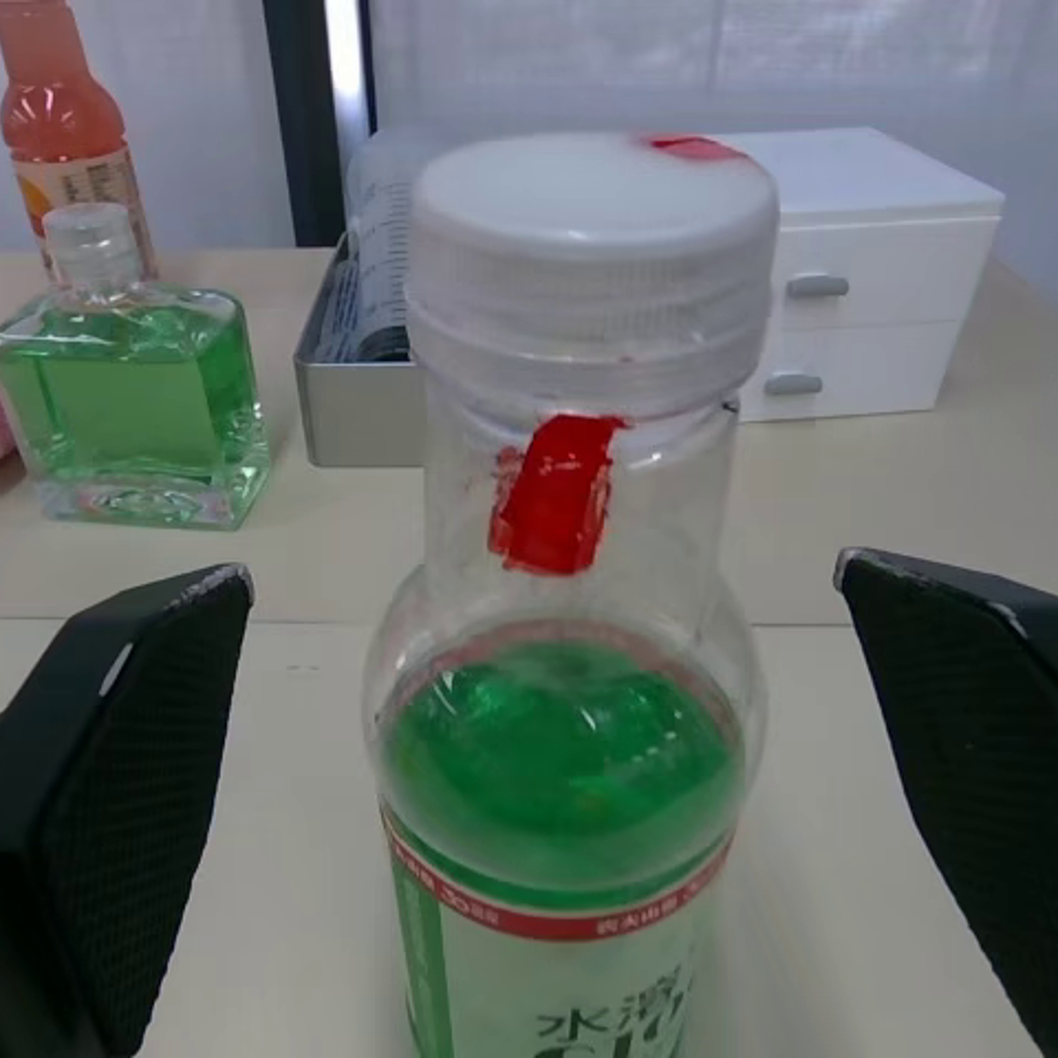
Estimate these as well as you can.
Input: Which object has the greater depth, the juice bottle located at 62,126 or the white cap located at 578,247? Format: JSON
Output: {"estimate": "juice bottle"}
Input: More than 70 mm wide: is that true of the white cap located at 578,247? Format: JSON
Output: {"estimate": false}
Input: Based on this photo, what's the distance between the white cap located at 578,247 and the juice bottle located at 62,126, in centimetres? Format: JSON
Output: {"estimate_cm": 46.6}
